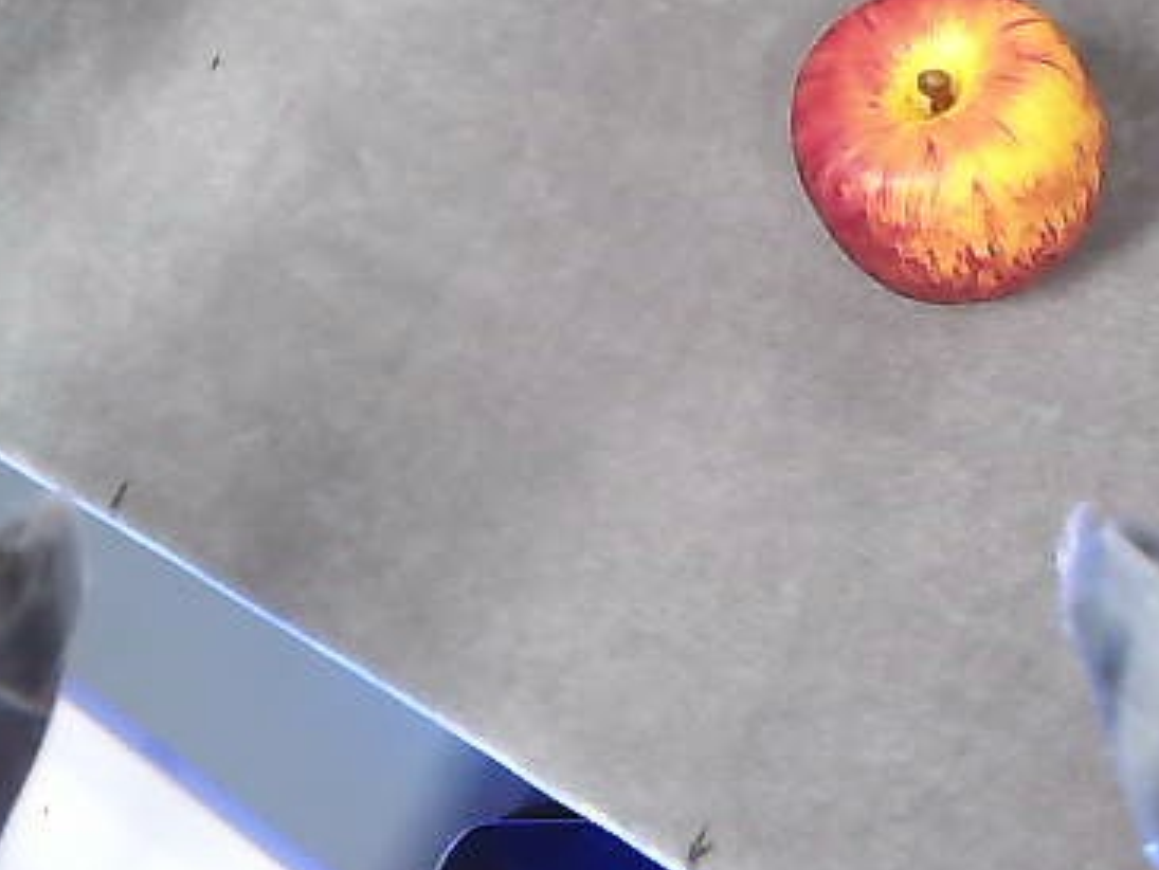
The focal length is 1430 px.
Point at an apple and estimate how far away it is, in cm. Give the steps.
Pixel: (947, 134)
Edge pixels: (816, 208), (1086, 73)
Size in the image = sqrt((1086 - 816)^2 + (208 - 73)^2) = 302 px
Physical size ≈ 6.6 cm
Distance from the camera = focal length * physical size / size in the image = 1430 * 6.6 / 302 = 31.3 cm
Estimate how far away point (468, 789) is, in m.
1.15
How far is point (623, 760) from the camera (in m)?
0.36
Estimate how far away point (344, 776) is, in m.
1.19
